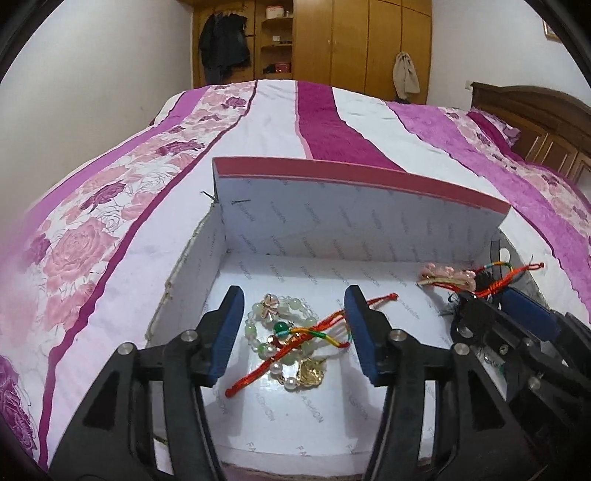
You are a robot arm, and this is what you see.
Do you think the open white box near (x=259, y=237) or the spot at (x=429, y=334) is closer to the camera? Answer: spot at (x=429, y=334)
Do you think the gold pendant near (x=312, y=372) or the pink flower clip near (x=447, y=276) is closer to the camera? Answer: gold pendant
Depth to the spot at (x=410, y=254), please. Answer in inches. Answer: 7.5
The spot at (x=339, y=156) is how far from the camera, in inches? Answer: 15.9
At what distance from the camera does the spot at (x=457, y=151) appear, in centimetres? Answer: 61.5
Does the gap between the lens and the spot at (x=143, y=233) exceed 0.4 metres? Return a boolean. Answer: False
